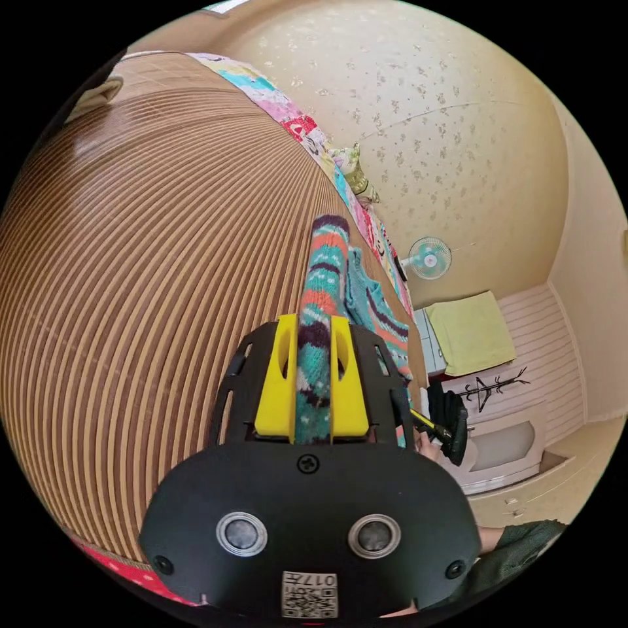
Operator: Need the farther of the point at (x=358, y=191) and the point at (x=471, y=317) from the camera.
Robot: point at (x=471, y=317)
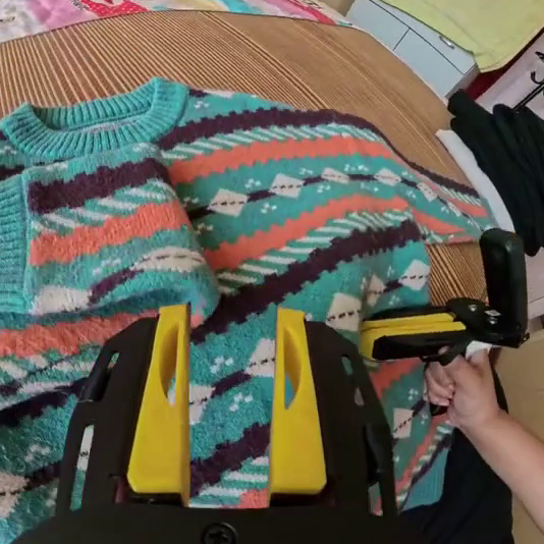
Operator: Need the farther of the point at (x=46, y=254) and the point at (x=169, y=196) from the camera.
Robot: point at (x=169, y=196)
